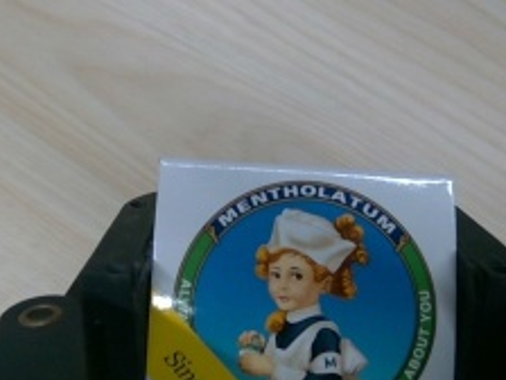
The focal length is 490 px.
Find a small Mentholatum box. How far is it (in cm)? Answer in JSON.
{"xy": [303, 320], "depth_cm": 7.6}
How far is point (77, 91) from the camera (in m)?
0.20
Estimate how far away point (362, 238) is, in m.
0.08
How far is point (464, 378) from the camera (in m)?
0.08
